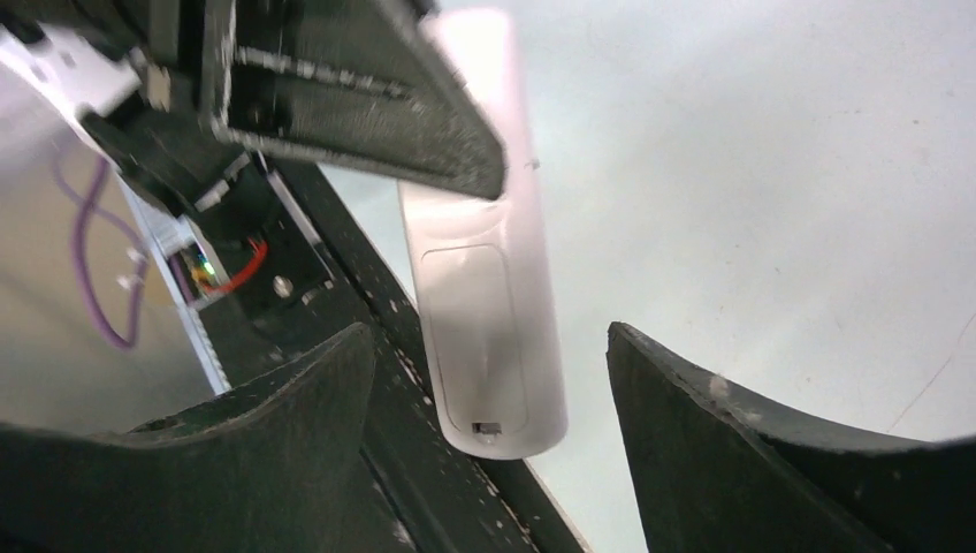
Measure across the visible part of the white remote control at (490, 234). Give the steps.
Real size: about 4.2 cm
Endpoints: (409, 244), (542, 228)
Size in the image = sqrt((542 - 409)^2 + (244 - 228)^2) = 134 px
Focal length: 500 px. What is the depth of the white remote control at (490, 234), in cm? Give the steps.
Distance from the camera = focal length * real size / size in the image = 500 * 4.2 / 134 = 15.7 cm
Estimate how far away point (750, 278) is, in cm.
38.2
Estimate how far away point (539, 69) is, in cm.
50.2
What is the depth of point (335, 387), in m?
0.113
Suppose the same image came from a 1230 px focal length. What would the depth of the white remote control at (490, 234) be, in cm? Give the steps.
Distance from the camera = focal length * real size / size in the image = 1230 * 4.2 / 134 = 38.6 cm
